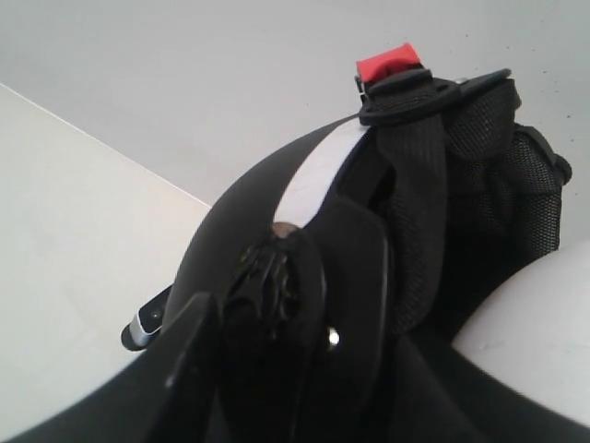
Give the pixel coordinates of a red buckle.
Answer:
(387, 63)

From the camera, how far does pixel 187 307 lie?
0.106 meters

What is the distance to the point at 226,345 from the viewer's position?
9.7cm

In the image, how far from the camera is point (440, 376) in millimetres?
77

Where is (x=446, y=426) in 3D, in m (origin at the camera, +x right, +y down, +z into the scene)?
(0.021, 0.030, 0.062)

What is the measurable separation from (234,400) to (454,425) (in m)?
0.047

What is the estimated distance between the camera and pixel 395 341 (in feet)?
0.292

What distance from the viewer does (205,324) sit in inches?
3.78

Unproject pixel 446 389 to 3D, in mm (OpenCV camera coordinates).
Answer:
(24, 29, 72)

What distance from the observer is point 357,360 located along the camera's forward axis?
0.084m

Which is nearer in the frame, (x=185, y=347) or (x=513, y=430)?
(x=513, y=430)

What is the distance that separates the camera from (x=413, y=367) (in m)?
0.081

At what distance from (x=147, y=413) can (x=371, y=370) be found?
3.9cm

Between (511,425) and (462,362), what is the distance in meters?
0.021

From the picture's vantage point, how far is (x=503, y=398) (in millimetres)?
70
